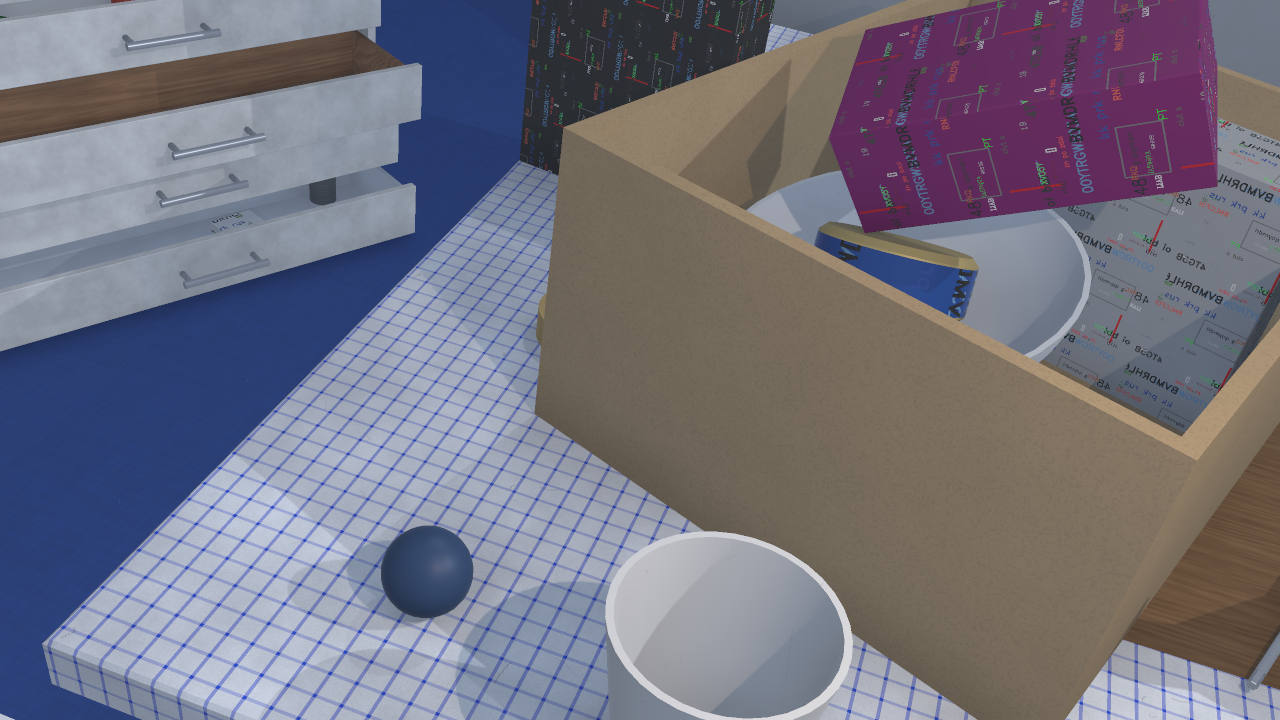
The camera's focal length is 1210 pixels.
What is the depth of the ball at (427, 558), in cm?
51.3
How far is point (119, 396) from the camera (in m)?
1.57
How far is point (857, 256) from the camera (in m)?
0.60
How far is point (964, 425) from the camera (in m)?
0.47
